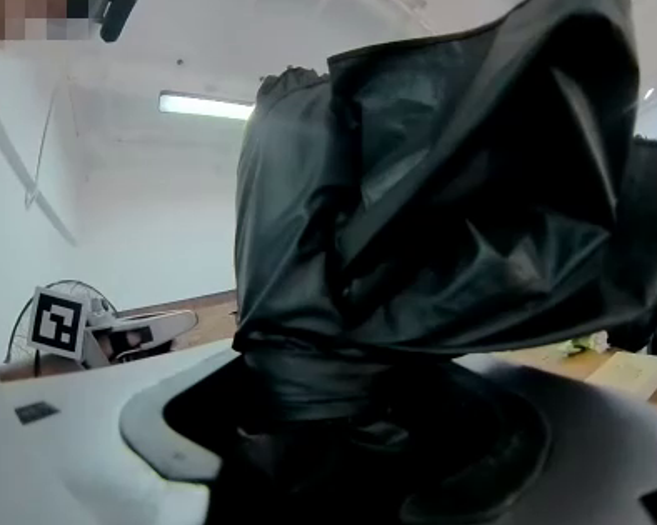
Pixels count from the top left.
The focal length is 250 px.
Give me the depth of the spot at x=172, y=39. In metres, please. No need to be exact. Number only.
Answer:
1.25
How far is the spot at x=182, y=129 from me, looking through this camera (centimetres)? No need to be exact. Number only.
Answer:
207
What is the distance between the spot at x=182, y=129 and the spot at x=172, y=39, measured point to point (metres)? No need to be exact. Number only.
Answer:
0.93
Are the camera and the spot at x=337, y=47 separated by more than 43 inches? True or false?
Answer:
True
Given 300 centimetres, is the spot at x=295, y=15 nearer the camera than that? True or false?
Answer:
True
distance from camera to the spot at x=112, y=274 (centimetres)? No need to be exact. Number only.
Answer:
200
